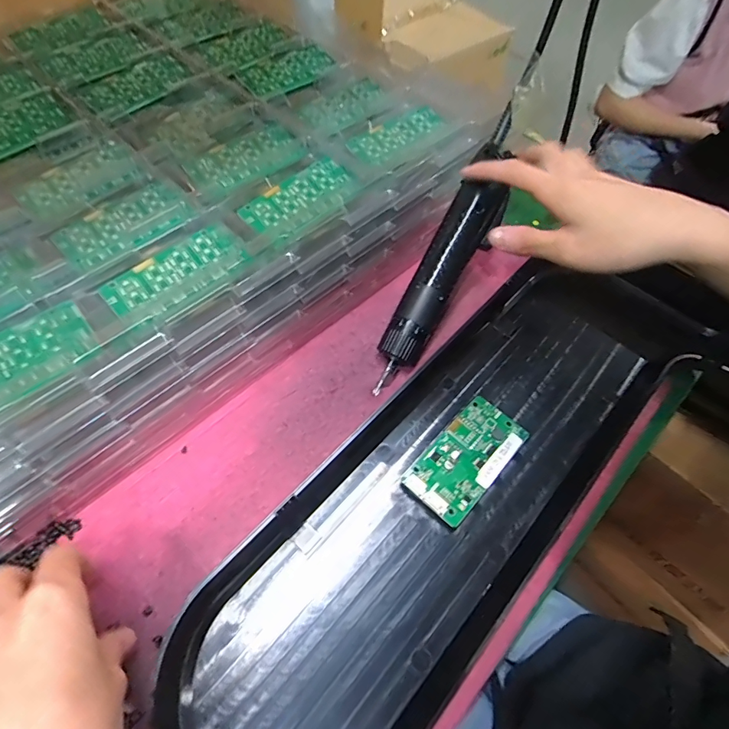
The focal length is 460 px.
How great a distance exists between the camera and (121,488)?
1.050 ft

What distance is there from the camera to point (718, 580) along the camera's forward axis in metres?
0.659

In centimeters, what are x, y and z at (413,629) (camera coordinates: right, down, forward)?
(3.0, 16.2, 28.1)

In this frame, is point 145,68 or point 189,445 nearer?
point 189,445

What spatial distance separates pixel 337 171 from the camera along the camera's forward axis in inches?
14.87

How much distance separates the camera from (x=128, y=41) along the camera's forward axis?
0.464 meters

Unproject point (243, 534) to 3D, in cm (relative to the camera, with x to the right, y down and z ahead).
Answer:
(-8.1, 11.4, 30.8)

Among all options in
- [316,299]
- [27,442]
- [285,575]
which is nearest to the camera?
[27,442]

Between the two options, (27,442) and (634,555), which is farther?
(634,555)

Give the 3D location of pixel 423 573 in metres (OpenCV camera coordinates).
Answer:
(0.038, 0.135, 0.297)

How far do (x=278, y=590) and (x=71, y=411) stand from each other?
164 mm

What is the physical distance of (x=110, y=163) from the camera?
381 mm

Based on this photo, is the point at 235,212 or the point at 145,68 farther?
the point at 145,68

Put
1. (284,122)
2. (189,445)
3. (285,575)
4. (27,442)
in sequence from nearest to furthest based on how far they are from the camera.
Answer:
(27,442), (285,575), (189,445), (284,122)

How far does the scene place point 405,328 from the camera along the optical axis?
364mm

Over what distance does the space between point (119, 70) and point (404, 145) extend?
0.912ft

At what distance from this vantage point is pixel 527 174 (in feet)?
1.100

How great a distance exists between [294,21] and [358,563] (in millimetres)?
586

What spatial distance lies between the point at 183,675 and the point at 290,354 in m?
0.224

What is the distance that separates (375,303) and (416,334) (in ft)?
0.218

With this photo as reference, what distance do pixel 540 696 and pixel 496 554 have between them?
0.183m

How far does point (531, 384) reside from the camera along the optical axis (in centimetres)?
37.3

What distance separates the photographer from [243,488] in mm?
323
